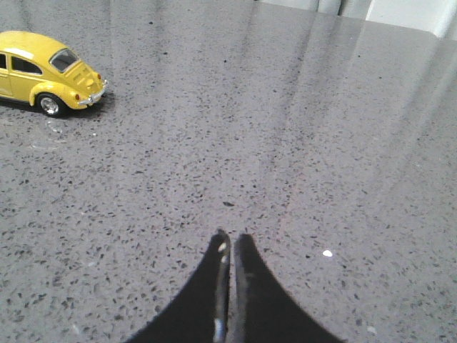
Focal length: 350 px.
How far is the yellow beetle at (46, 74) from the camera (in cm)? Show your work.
Physical size ≈ 4.7 cm
Edges: (35, 105), (60, 42)
Size in the image = √((60 - 35)² + (105 - 42)²) = 68 px
Distance from the camera = focal length · physical size / size in the image = 350 · 4.7 / 68 = 24.2 cm
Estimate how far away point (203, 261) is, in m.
0.09
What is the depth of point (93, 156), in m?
0.23
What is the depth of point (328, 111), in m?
0.34
